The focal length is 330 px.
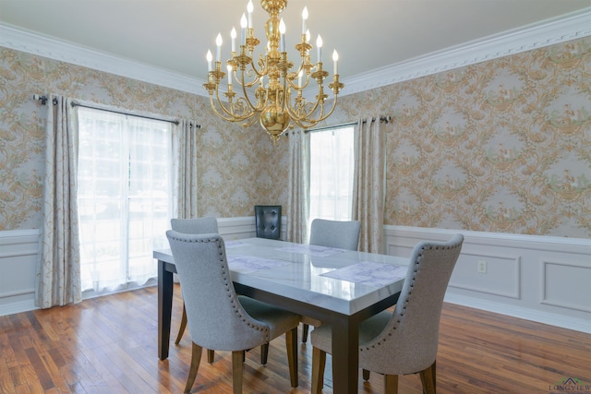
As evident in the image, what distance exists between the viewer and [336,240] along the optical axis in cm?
266

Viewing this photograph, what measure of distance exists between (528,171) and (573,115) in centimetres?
56

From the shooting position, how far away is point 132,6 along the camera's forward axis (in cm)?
257

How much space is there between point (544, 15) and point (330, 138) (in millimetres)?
2451

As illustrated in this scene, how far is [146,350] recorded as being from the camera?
2.41 metres

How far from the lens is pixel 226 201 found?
4.70 m

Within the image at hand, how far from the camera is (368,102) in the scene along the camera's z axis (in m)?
4.06

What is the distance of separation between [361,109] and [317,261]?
2.68m

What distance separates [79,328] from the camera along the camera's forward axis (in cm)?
274

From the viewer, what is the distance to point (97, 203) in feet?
11.5

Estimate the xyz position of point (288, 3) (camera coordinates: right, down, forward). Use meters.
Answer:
(-0.05, -1.49, 2.50)

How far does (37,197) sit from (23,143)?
0.53 metres

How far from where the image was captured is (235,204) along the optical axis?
482cm

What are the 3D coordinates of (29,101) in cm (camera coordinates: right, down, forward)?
(-257, -93, 314)

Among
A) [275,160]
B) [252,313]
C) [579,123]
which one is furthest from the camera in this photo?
[275,160]

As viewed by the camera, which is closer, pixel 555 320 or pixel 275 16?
pixel 275 16

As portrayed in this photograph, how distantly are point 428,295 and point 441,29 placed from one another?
2543 mm

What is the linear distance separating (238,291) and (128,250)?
254 centimetres

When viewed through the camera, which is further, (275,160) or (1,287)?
(275,160)

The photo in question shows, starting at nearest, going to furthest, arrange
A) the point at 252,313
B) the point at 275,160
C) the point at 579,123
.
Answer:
the point at 252,313 → the point at 579,123 → the point at 275,160

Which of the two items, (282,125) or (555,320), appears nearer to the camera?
(282,125)

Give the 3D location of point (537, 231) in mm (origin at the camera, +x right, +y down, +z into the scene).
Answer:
(2191, 309, 2939)

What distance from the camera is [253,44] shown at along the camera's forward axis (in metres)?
1.97
